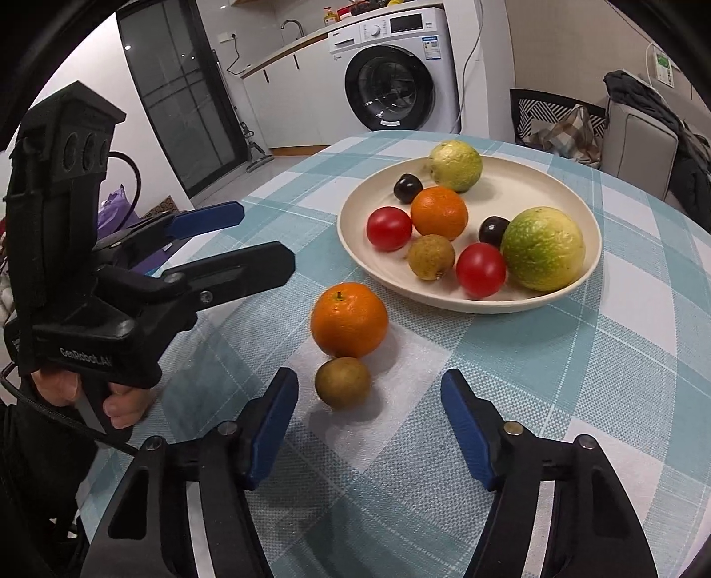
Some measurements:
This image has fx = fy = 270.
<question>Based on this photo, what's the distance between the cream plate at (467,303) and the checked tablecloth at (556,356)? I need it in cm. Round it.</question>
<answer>Approx. 6 cm.</answer>
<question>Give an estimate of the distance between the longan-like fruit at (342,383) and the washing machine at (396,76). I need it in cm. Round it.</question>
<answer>Approx. 140 cm.</answer>
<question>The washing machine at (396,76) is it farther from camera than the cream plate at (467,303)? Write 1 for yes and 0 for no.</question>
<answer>1</answer>
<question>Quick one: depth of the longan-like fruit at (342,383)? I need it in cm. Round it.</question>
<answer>Approx. 11 cm.</answer>
